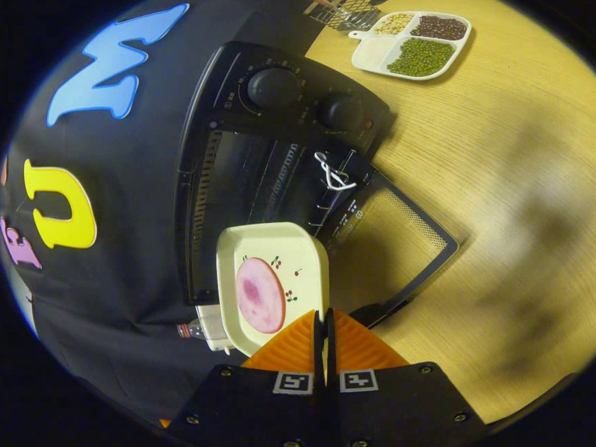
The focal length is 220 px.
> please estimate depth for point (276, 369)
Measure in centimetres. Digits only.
7.5
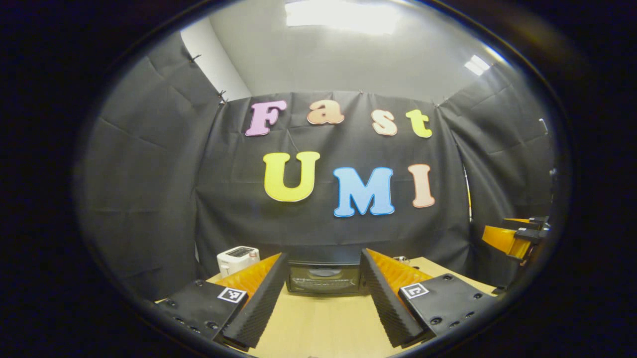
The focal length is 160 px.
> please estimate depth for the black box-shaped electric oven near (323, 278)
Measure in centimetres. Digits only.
50.0
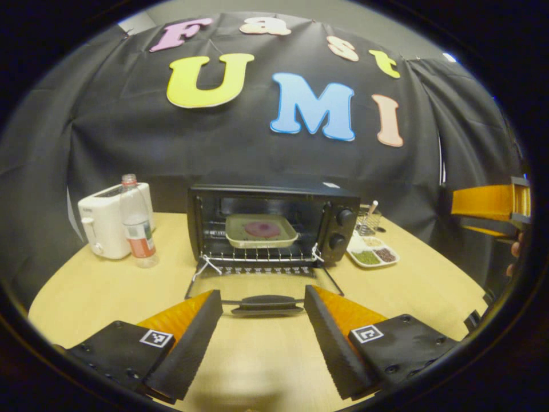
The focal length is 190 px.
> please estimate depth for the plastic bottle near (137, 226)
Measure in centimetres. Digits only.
30.7
